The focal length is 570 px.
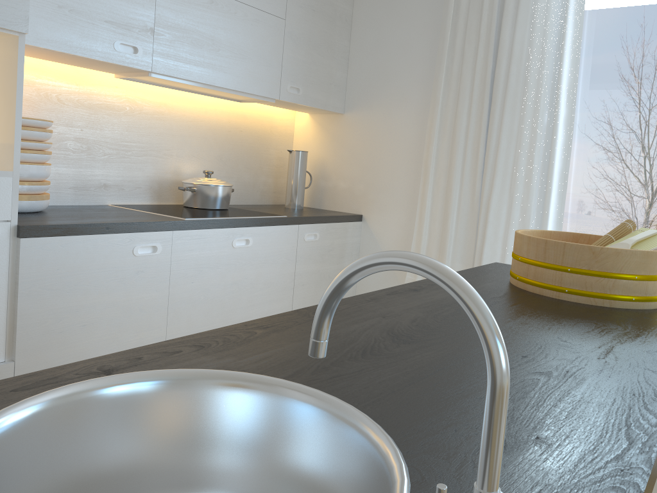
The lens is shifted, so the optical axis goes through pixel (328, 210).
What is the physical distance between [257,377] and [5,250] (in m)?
1.45

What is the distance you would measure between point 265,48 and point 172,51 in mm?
582

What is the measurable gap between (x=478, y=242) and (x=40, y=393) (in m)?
2.50

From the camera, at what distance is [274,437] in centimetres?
67

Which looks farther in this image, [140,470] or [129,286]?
[129,286]

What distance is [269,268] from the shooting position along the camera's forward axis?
110 inches

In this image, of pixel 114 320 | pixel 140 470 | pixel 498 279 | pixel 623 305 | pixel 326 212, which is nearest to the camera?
pixel 140 470

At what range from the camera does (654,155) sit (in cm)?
259

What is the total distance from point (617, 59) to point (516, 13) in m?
0.52

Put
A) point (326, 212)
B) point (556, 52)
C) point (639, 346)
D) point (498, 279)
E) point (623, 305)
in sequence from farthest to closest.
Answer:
1. point (326, 212)
2. point (556, 52)
3. point (498, 279)
4. point (623, 305)
5. point (639, 346)

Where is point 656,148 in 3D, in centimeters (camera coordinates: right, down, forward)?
(149, -28, 258)

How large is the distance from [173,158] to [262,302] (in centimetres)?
89

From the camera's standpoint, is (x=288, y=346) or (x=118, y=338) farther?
(x=118, y=338)

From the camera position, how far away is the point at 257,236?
270cm

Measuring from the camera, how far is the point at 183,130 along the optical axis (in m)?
3.01

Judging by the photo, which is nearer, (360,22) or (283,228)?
(283,228)

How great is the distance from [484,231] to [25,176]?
2058 millimetres

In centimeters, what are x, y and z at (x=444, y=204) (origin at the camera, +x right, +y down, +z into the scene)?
(62, -3, 303)

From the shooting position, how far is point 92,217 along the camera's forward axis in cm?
217

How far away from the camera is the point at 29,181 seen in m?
2.15

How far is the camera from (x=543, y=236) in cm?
165

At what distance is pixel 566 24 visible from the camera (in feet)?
8.69

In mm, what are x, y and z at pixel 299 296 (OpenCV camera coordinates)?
(-152, 458, 3017)
